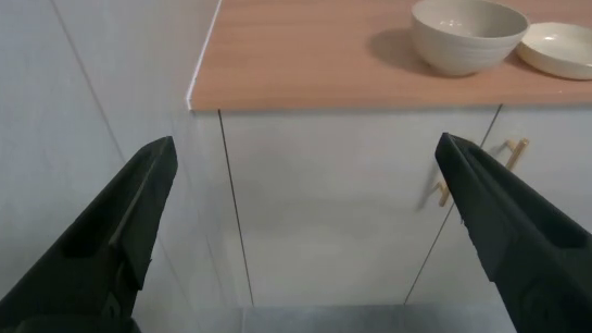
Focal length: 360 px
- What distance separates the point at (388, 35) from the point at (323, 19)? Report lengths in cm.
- 12.9 centimeters.
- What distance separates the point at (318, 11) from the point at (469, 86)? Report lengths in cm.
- 33.4 centimeters.
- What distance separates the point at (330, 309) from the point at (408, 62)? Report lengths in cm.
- 73.7 centimeters.
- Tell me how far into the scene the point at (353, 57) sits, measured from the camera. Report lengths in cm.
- 54.0 centimeters.
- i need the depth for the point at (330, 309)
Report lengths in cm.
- 100.6 centimeters.
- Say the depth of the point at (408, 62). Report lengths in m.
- 0.532 meters.
